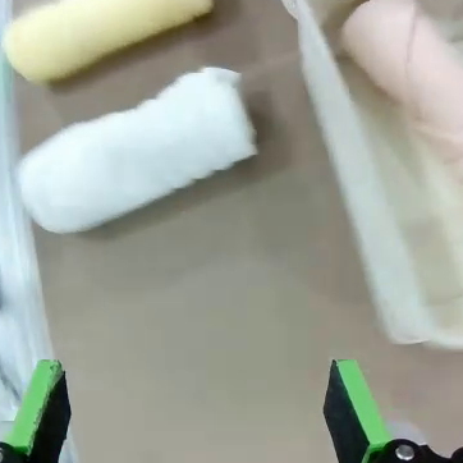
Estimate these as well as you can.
Width-wise, the white towel at 105,166 comes in at eight centimetres.
The distance from the camera to the white towel at 105,166 is thirty-seven centimetres.
